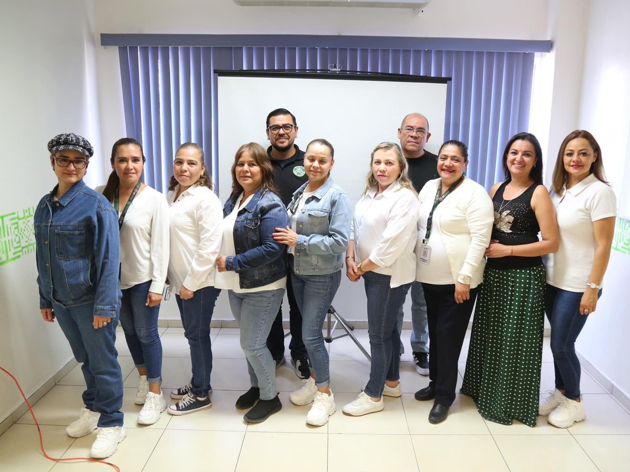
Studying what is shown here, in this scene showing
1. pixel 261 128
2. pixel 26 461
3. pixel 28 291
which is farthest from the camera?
pixel 261 128

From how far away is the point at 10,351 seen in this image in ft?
8.47

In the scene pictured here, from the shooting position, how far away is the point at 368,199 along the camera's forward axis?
8.28ft

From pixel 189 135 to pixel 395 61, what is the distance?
1749mm

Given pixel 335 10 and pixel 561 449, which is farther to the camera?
pixel 335 10

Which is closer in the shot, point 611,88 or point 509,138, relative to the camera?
point 611,88

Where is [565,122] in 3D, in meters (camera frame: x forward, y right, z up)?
(3.59, 1.94, 0.88)

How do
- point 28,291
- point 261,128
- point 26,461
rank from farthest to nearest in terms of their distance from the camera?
point 261,128, point 28,291, point 26,461

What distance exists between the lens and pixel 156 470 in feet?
7.21

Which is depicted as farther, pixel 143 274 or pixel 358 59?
pixel 358 59

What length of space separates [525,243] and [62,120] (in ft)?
9.77

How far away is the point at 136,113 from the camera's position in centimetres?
376

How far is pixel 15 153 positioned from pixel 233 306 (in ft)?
4.82

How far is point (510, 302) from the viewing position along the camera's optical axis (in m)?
2.44

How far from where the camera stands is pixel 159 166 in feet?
12.5

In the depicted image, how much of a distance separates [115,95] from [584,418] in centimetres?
394

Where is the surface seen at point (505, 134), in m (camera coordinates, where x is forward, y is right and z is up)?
(3.76, 1.54, 0.82)

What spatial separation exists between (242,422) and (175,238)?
3.51ft

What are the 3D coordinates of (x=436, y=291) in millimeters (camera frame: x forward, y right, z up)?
(2509, 656, -297)

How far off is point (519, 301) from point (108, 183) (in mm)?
2233

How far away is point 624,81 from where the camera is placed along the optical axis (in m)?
2.92

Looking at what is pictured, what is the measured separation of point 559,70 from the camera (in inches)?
139

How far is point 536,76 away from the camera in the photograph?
3.74 m
